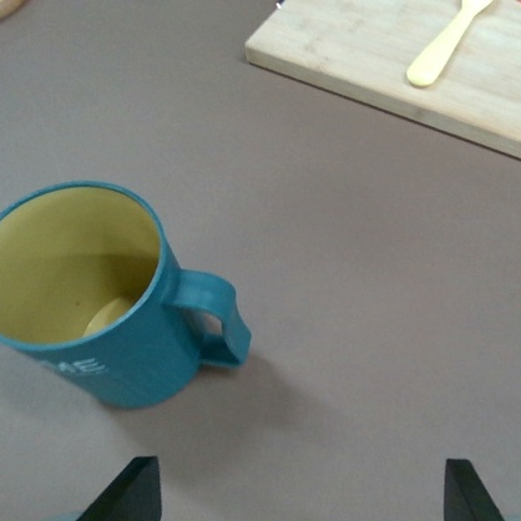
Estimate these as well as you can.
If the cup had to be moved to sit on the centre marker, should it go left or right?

right

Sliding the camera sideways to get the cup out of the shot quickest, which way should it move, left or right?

right

